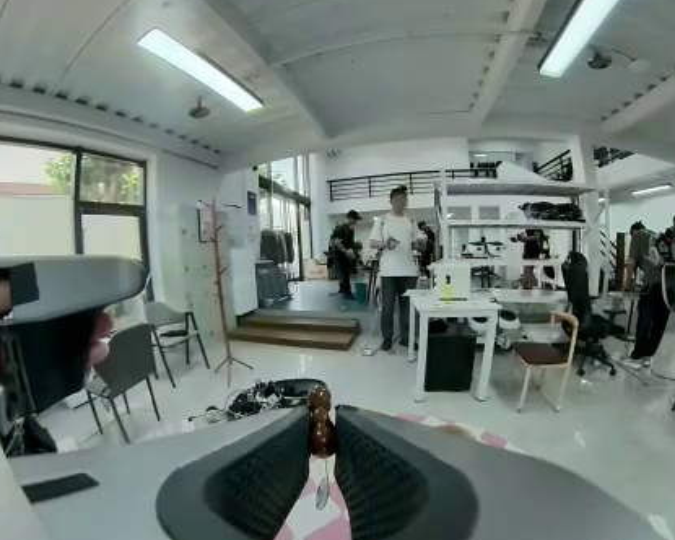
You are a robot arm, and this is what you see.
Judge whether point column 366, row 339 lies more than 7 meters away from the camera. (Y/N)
N.
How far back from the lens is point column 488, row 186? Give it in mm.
2377 millimeters or so.
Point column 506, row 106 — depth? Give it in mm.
It's roughly 2368 millimeters from the lens.
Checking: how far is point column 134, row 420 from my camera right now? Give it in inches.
Point column 134, row 420 sits about 51.3 inches away.
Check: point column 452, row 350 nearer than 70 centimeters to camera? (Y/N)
N.
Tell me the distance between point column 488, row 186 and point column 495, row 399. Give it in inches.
The distance is about 82.9 inches.
